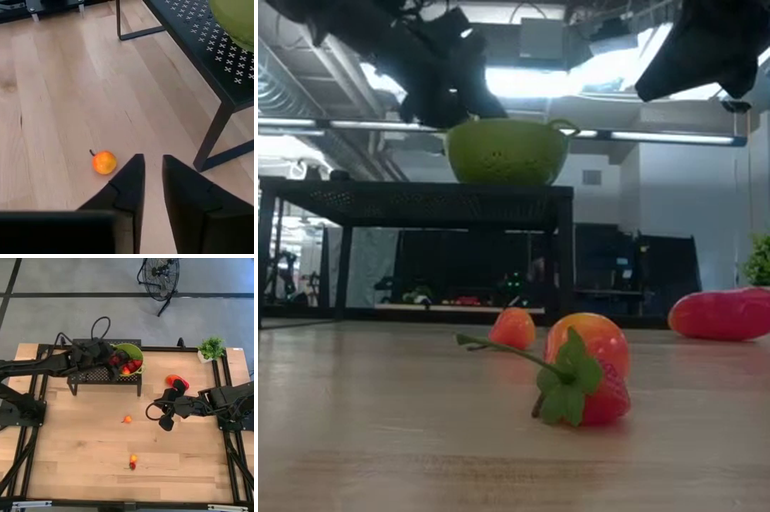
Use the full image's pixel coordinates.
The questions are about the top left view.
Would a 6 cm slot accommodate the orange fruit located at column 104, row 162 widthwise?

Yes

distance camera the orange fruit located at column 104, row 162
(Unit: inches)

11.9

